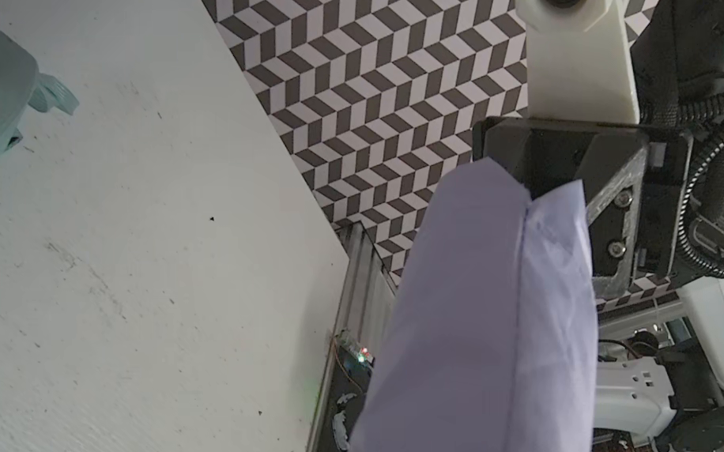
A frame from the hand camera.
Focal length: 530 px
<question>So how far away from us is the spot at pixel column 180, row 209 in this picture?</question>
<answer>43.2cm</answer>
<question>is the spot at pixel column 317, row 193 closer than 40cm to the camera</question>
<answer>nope</answer>
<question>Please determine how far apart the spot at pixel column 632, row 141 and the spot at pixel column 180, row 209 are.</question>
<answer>33.3cm</answer>
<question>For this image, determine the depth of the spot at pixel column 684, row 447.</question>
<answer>42.2cm</answer>
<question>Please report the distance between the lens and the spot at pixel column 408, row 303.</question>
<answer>9.1cm</answer>
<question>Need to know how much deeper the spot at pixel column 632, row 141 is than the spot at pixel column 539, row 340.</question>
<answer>12.0cm</answer>
